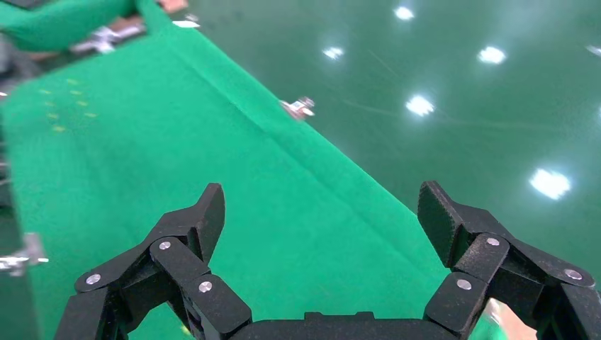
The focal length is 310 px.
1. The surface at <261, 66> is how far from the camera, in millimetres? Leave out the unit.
779
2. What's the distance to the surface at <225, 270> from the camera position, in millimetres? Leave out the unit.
487
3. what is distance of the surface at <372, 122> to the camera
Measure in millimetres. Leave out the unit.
626
